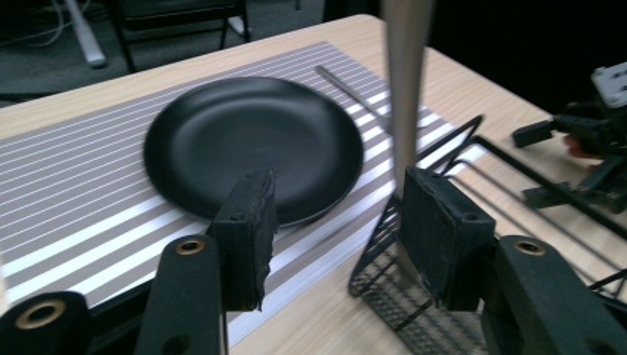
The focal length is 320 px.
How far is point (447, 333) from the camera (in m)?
0.23
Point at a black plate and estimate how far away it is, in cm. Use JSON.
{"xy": [247, 124], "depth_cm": 35.1}
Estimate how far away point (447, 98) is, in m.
0.44
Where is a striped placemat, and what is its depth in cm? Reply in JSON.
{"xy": [90, 225], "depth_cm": 26.5}
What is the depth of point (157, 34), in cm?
165.7
